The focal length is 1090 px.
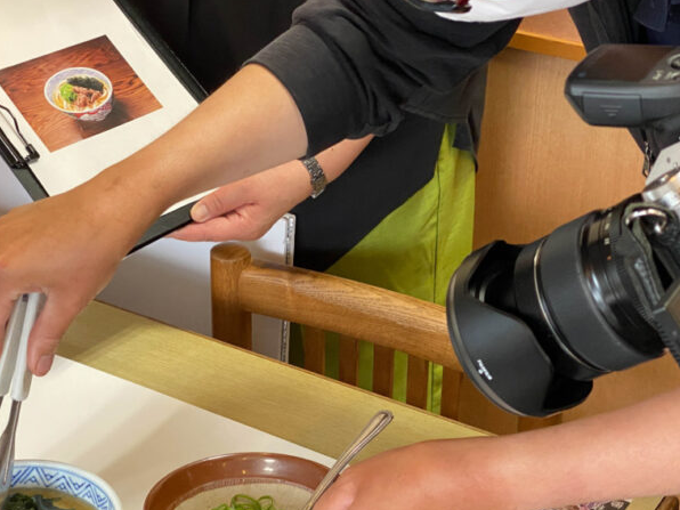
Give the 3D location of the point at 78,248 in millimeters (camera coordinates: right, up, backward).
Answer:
(-206, 6, -846)

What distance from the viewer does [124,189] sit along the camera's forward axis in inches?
35.0

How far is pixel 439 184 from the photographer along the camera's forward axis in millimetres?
1465

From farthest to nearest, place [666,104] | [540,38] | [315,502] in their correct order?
[540,38], [315,502], [666,104]

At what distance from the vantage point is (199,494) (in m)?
0.80

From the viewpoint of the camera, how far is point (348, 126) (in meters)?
1.04

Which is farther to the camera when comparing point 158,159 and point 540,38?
point 540,38

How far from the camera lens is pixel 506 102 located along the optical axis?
1.86 meters

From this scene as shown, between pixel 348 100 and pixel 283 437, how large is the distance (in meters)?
0.32

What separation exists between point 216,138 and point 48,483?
326 mm

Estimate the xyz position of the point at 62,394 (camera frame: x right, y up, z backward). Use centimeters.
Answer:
(-27, -13, -102)

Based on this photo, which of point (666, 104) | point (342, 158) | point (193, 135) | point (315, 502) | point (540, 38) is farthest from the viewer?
point (540, 38)

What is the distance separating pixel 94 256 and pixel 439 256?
72 centimetres

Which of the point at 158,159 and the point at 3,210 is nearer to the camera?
the point at 158,159

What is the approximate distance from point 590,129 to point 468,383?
1.50 feet

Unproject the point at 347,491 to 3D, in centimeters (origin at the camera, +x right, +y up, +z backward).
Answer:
(0, -16, -72)

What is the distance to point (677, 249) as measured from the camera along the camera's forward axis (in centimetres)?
40

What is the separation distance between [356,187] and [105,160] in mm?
347

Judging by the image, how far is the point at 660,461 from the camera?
2.20ft

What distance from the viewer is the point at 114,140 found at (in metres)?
1.23

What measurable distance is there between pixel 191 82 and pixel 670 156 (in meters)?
0.97

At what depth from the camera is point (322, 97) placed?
100cm
